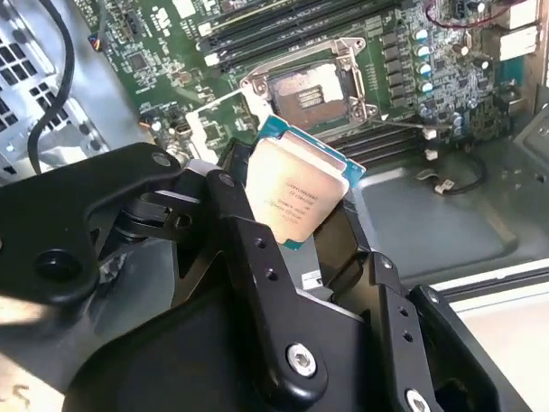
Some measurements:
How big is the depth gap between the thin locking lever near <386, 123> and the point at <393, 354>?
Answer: Approximately 22.9 cm.
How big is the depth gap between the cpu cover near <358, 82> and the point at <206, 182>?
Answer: Approximately 17.5 cm.
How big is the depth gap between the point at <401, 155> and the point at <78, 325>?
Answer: Approximately 26.2 cm.
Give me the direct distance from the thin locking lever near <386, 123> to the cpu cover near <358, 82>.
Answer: Approximately 4.6 cm.
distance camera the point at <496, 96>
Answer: Approximately 28.9 cm.
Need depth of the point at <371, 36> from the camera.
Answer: Approximately 26.8 cm.
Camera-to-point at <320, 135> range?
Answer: Approximately 31.3 cm.
